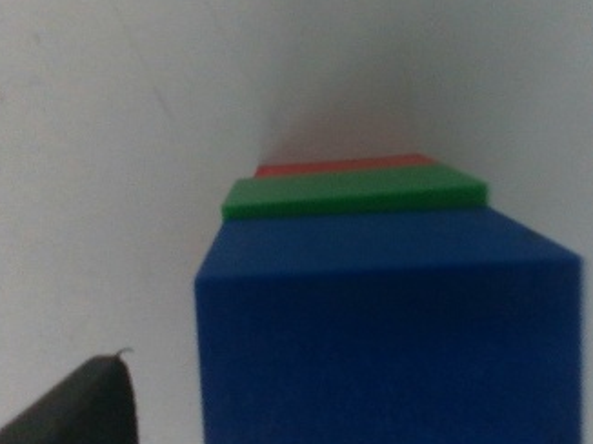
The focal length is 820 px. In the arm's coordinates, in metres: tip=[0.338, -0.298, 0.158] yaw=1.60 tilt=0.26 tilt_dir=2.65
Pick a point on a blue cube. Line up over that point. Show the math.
Blue cube: pixel (388, 321)
Where the gripper would land: (366, 362)
Gap right in the picture ≈ 0.004 m
Gap up in the picture ≈ 0.007 m
Picture right, in the arm's axes = (cos(yaw), sin(yaw)) = (cos(1.60), sin(1.60)) = (-0.029, 1.000)
Picture up, in the arm's axes = (-sin(yaw), cos(yaw)) = (-1.000, -0.029)
Move = gap right * picture right + gap up * picture up = 0.004 * (-0.029, 1.000) + 0.007 * (-1.000, -0.029) = (-0.007, 0.004) m
Target = tip + move = (0.338, -0.298) + (-0.007, 0.004) = (0.331, -0.294) m
Length of the move = sqrt((-0.007)^2 + 0.004^2) = 0.008 m
Lined up to begin with (within 0.02 m)? 0.008 < 0.02, so yes
